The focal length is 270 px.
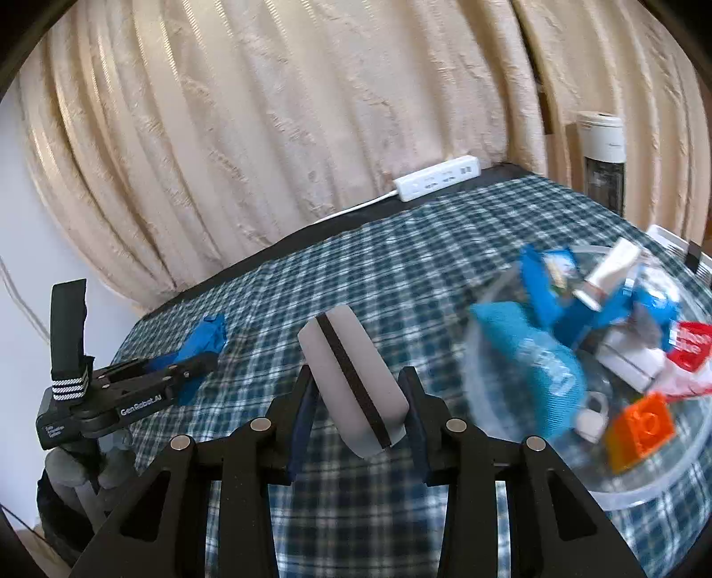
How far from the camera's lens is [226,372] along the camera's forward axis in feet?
1.04

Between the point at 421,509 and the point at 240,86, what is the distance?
63.9 centimetres

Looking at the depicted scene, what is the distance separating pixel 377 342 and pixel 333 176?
0.40m

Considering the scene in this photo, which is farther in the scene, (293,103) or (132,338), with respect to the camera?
(132,338)

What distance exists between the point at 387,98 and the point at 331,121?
0.12 meters

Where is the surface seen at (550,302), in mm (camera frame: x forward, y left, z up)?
(146, -126, -1)

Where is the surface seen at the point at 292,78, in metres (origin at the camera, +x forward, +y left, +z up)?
(0.372, 0.119, 0.412)

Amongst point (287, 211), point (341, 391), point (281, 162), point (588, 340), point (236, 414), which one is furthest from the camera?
point (287, 211)

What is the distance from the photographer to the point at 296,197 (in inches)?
21.20

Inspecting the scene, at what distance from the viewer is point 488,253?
0.29 m

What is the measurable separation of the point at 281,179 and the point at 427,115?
1.066 ft

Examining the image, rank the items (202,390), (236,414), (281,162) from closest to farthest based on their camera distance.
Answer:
(236,414) < (202,390) < (281,162)

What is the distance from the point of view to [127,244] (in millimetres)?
516

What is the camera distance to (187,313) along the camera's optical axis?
0.54 m

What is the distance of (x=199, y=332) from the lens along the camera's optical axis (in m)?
0.23

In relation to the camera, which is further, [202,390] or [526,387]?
[202,390]

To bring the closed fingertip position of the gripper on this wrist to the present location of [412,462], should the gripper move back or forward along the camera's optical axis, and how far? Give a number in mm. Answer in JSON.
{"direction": "forward", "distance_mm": 32}

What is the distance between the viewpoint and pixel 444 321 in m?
0.25

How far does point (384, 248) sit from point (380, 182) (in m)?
0.22

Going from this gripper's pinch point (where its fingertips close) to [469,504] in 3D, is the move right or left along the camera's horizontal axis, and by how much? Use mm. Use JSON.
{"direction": "right", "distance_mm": 25}

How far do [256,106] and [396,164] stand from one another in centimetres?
30.4

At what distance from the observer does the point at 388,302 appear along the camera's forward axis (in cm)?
30.2

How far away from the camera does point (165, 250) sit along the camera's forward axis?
572 millimetres

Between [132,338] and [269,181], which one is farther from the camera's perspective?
[132,338]

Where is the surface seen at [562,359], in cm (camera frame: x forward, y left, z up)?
(12.4, -12.0, -3.4)

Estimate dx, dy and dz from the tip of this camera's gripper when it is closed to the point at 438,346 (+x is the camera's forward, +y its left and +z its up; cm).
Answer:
(10.0, -7.0, -0.3)

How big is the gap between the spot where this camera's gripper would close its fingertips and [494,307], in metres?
0.11
